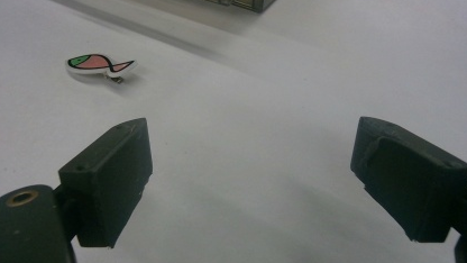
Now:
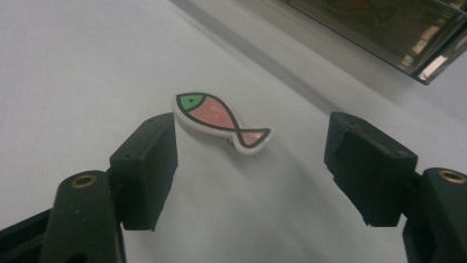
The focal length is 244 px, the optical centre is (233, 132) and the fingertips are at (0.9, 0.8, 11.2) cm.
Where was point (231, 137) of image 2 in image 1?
[106, 71]
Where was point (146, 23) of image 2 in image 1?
[41, 21]
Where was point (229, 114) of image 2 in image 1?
[106, 60]
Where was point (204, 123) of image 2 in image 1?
[87, 68]
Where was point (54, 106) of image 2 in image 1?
out of view
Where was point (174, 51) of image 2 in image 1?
[66, 35]
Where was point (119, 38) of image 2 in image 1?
[18, 34]
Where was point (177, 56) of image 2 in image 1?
[69, 38]
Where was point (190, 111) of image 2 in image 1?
[77, 65]
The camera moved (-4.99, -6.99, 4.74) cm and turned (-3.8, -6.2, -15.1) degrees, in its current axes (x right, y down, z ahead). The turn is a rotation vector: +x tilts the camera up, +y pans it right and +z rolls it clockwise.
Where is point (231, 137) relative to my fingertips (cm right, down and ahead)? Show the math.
Same point in image 1: (106, 71)
Lens distortion: small
Without the rotation = (106, 71) rotated by (3.8, 6.2, 15.1) degrees = (157, 30)
Parallax in y = 30 − 137 = -107 px
Pixels from centre = 30 − 132 = -102 px
Depth = (focal length × move down − pixels from centre × move ahead) ÷ parallax = (244 × (-6.99) − (-102) × 4.74) ÷ (-107) = (-1705.56 − (-483.48)) ÷ (-107) = -1222.08 ÷ (-107) = 11.4 cm
Right of the camera = (x − centre x) × depth ÷ focal length = (231 − 233) × 11.4 ÷ 244 = -0.1 cm
Down from the camera = (y − centre y) × depth ÷ focal length = (137 − 132) × 11.4 ÷ 244 = 0.2 cm
From the fingertips = (right, down, depth) − fingertips = (-0.1, 0.2, 11.4) − (0.9, 0.8, 11.2) = (-1.0, -0.6, 0.2) cm
Between the fingers? yes
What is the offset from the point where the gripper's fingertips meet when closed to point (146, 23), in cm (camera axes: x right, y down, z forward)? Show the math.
Same point in image 1: (41, 21)
Lens distortion: small
Without the rotation = (41, 21) rotated by (3.8, 6.2, 15.1) degrees = (109, -33)
Parallax in y = -33 − 23 = -56 px
Pixels from centre = -33 − 132 = -165 px
Depth = (focal length × move down − pixels from centre × move ahead) ÷ parallax = (244 × (-6.99) − (-165) × 4.74) ÷ (-56) = (-1705.56 − (-782.1)) ÷ (-56) = -923.46 ÷ (-56) = 16.5 cm
Right of the camera = (x − centre x) × depth ÷ focal length = (146 − 233) × 16.5 ÷ 244 = -5.9 cm
Down from the camera = (y − centre y) × depth ÷ focal length = (23 − 132) × 16.5 ÷ 244 = -7.4 cm
From the fingertips = (right, down, depth) − fingertips = (-5.9, -7.4, 16.5) − (0.9, 0.8, 11.2) = (-6.8, -8.2, 5.3) cm
Between the fingers? no
